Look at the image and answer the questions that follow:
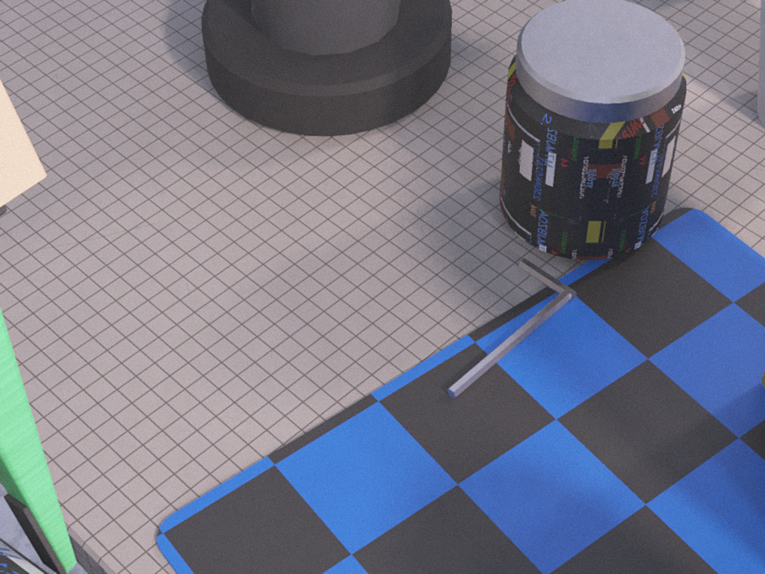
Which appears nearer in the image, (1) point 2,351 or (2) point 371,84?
(1) point 2,351

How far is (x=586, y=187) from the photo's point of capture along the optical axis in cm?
63.8

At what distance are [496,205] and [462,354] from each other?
3.98 inches

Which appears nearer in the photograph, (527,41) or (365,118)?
(527,41)

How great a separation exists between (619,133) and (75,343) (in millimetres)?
267

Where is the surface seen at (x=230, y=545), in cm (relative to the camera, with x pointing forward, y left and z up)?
(57.7, 6.3, -10.6)

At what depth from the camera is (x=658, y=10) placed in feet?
2.677

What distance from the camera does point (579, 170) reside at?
0.631 metres

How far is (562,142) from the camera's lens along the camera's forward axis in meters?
0.623

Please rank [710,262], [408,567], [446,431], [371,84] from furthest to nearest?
[371,84] → [710,262] → [446,431] → [408,567]

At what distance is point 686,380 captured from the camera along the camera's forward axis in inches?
24.84

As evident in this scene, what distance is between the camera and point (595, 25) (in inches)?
25.12

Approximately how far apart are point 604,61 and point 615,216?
7.5cm

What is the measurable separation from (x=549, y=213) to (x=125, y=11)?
1.017ft

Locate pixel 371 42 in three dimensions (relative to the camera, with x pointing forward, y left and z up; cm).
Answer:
(74.2, 0.6, 13.0)

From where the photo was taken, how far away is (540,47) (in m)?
0.628

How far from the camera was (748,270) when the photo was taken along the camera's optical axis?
675mm
